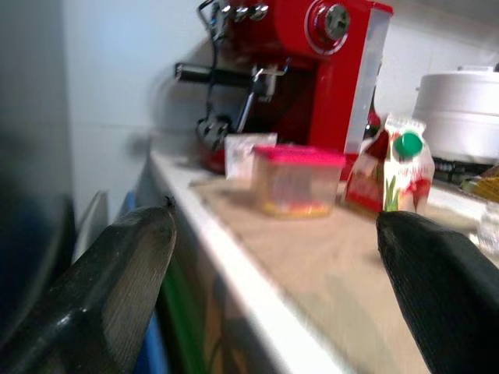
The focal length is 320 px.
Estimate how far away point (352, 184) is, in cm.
36.4
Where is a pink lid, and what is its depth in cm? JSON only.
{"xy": [299, 155], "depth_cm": 31.0}
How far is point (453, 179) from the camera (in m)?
0.611
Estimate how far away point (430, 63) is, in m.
0.834
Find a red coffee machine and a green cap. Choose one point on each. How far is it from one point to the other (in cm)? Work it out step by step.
Red coffee machine: at (307, 54), depth ≈ 43.4 cm
Green cap: at (408, 144), depth ≈ 32.7 cm
Gap in the image plane ≈ 16.4 cm
Depth gap = 43.4 − 32.7 = 10.7 cm
Straight-line distance = √(gap in the image plane² + depth gap²) = √(16.4² + 10.7²) = 19.6 cm
